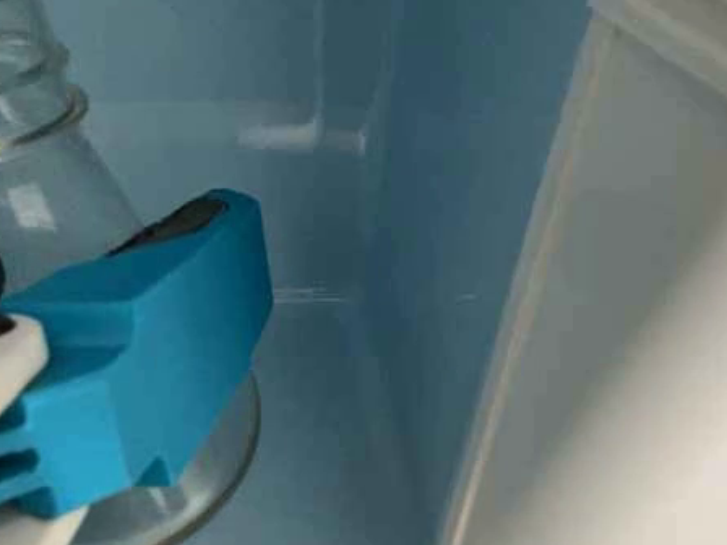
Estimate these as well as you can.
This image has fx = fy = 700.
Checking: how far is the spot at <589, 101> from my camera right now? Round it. 11 centimeters
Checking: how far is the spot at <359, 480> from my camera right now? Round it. 21 centimeters
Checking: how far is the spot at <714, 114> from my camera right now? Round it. 8 centimeters
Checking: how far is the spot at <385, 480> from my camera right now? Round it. 20 centimeters
